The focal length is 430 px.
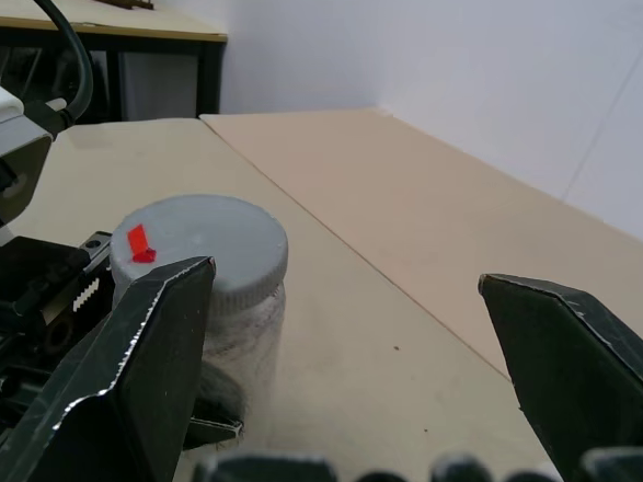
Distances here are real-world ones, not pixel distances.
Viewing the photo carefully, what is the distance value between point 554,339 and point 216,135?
60.0cm

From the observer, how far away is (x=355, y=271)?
0.397 m

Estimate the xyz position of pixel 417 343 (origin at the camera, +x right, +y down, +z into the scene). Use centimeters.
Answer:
(7.4, 7.8, 33.1)

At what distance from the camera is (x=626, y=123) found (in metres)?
0.578

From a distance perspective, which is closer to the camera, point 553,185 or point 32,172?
point 32,172

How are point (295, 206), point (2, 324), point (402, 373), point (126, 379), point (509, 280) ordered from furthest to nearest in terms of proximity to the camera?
point (295, 206), point (402, 373), point (2, 324), point (509, 280), point (126, 379)

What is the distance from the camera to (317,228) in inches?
17.57

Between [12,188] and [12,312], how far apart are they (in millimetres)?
37

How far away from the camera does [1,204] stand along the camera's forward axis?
0.129m

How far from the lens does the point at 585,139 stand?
620 mm

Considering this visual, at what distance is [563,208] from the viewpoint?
62.4 centimetres

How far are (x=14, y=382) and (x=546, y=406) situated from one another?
136mm

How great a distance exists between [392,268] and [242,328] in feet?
0.972

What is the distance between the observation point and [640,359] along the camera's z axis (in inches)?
2.42

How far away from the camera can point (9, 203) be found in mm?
132

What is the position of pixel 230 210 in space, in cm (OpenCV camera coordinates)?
(-3.2, -1.1, 15.1)

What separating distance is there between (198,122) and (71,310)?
0.550 meters

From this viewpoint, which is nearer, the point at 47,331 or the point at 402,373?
the point at 47,331

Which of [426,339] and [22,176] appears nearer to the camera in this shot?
[22,176]

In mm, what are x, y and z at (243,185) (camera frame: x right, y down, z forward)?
(-88, -63, 495)

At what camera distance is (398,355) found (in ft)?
1.039

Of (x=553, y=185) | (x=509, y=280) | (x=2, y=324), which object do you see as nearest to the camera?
(x=509, y=280)

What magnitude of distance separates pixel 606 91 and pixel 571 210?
0.167 metres
